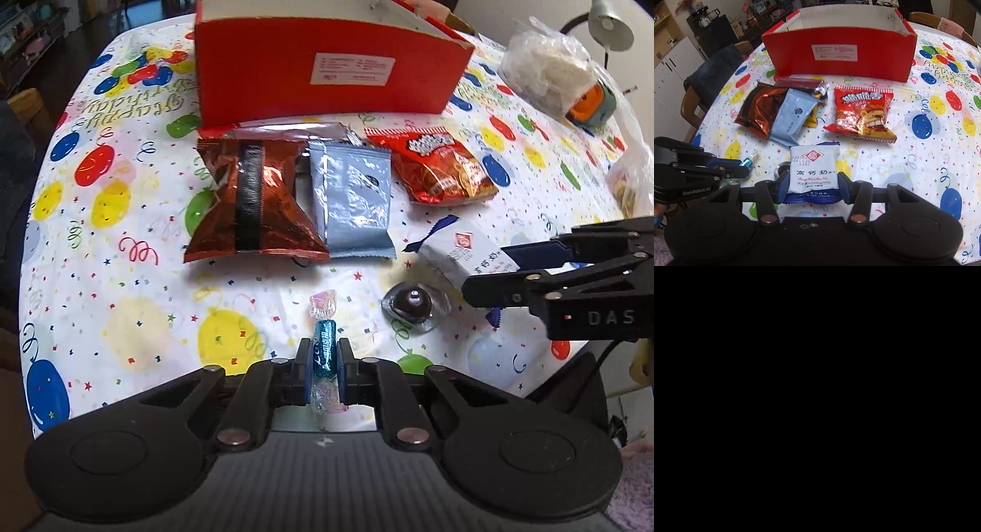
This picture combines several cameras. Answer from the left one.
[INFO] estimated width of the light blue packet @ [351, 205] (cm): 5.5
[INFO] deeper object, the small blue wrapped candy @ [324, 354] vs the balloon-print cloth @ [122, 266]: balloon-print cloth
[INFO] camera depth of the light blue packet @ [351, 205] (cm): 20.2
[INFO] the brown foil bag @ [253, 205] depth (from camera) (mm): 165
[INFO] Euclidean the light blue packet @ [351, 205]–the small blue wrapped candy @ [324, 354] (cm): 10.6
